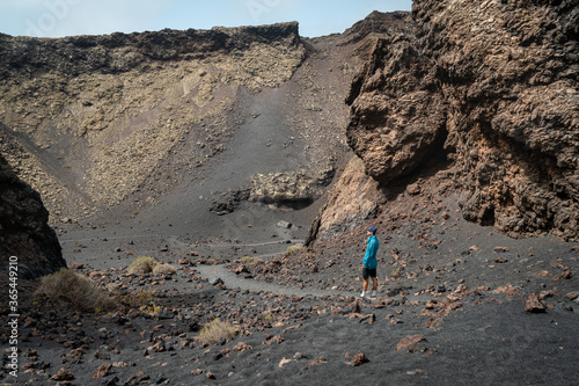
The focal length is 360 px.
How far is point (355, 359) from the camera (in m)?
4.070
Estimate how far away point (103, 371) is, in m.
5.090
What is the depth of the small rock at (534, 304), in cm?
494.5
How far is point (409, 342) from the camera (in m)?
4.297
